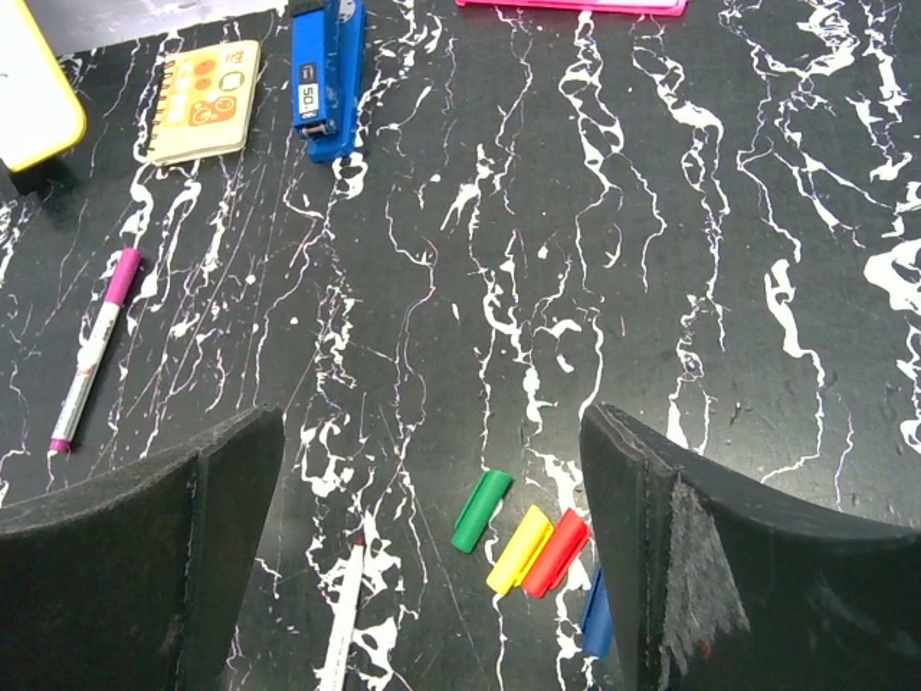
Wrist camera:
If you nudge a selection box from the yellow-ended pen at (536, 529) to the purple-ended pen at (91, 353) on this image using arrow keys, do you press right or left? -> Left.
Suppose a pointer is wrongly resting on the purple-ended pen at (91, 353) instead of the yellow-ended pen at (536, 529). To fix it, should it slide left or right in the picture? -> Right.
